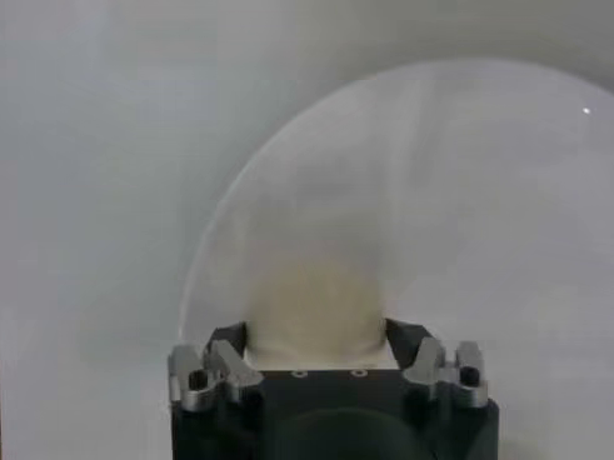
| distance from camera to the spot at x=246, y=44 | 24.0 centimeters. |
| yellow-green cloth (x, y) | Yellow-green cloth not found. |
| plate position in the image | x=548, y=189 |
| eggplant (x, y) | Not in this picture. |
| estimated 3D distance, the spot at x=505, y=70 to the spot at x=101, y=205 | 23.5 centimeters. |
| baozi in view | Yes. |
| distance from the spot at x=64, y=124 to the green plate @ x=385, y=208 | Not in view. |
